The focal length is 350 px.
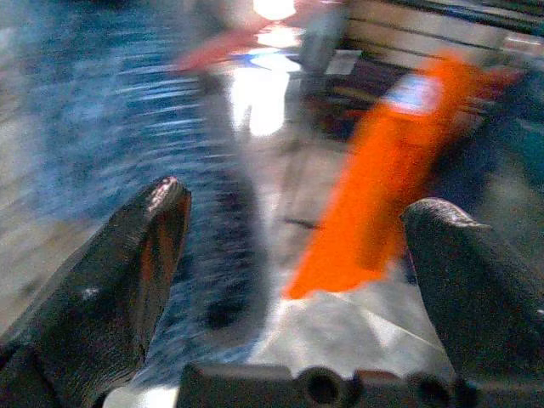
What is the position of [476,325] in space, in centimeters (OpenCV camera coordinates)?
(4.2, 2.6, 7.0)

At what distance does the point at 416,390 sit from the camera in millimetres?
57

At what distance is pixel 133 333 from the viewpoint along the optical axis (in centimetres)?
6.8

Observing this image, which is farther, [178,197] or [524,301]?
[178,197]

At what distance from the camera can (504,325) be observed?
0.062 meters

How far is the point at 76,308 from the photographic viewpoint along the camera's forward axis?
56 mm

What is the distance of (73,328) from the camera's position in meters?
0.055

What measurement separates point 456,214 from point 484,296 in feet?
0.076

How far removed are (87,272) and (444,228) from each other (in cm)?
7.7

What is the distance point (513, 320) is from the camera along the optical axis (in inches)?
2.37

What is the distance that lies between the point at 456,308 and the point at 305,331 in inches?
35.06

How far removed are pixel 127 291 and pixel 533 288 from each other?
7.4 cm

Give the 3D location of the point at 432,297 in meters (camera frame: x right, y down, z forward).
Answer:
(0.039, 0.024, 0.083)

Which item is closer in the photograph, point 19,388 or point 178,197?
point 19,388

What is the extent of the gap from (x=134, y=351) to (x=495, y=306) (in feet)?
0.236

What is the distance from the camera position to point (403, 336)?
3.087ft

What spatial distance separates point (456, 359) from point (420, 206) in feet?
0.128

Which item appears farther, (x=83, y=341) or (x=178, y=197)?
(x=178, y=197)

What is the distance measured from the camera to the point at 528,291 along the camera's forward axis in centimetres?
6.1

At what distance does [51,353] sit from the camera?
53 mm

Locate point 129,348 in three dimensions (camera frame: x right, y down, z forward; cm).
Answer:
(-2.9, 3.0, 6.8)
